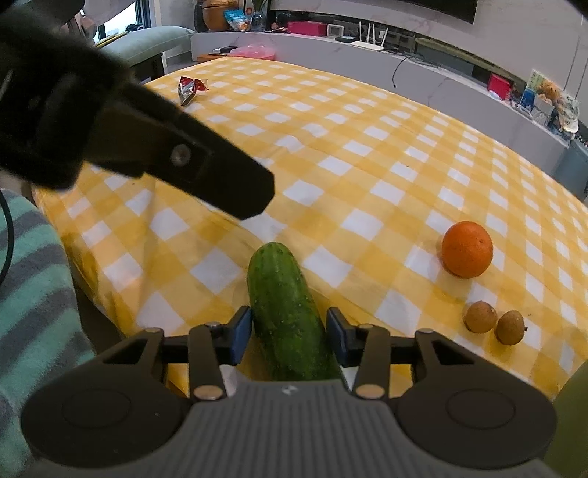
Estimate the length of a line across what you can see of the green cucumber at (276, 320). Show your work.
Physical size ≈ 3.2 cm
Edge pixels: (254, 329), (315, 306)
Size in the image = √((315 − 254)² + (329 − 306)²) = 65 px
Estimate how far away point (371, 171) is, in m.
0.27
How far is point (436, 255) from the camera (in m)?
0.20
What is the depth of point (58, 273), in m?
0.14
